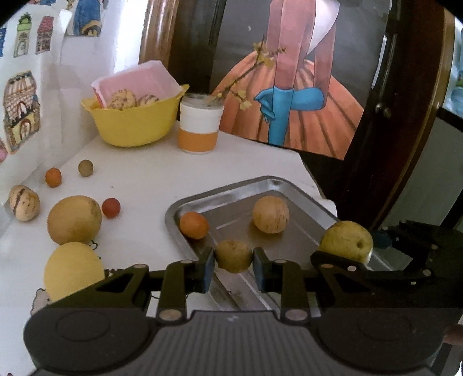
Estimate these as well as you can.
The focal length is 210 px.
[request] Subtracting the camera distance of the tan round fruit at x=270, y=214 from that of the brownish-yellow fruit at x=74, y=219, is the result negative or positive?
[reply] negative
[request] Would taping a card over the right half of the image leave the pale yellow fruit at x=73, y=270 mostly uncovered?
[reply] yes
[request] Of the two ends of the x-interval covering the small brown fruit at x=233, y=255 and the small red fruit at x=110, y=207, which, left or right, is set by the small brown fruit at x=233, y=255?
[reply] right
[request] If a function returns true when its first argument is nearer the camera, does `check(the small red fruit at x=110, y=207, the orange-and-white cup)` return true?
[reply] yes
[request] Seen from behind a backlit sign showing this photo, does the small brown fruit at x=233, y=255 appear to the left or right of the small orange ball at x=53, y=177?
[reply] left
[request] If the orange-and-white cup and the tan round fruit at x=270, y=214 were lined up directly in front of the lens without changing how far each is from it, which would stay fully visible, the orange-and-white cup or the tan round fruit at x=270, y=214?
[reply] the tan round fruit
